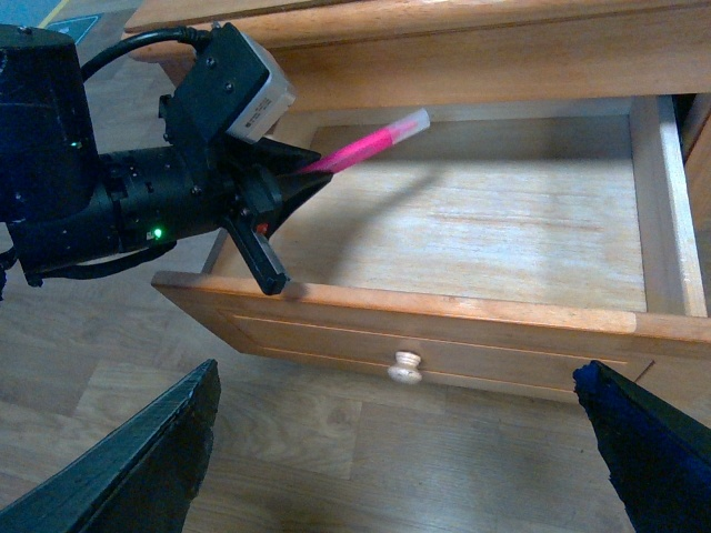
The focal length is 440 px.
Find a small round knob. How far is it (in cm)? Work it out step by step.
Position in the image: (406, 364)
Edges: (404, 351), (404, 383)
Apparent size = 383 − 351 = 32 px
True size ≈ 2.2 cm
Depth = focal length × true size ÷ apparent size = 440 × 2.2 ÷ 32 = 30.3 cm
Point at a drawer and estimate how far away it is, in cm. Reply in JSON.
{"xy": [500, 339], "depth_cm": 26.4}
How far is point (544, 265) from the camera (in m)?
0.362
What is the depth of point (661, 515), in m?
0.077
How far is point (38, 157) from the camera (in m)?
0.193
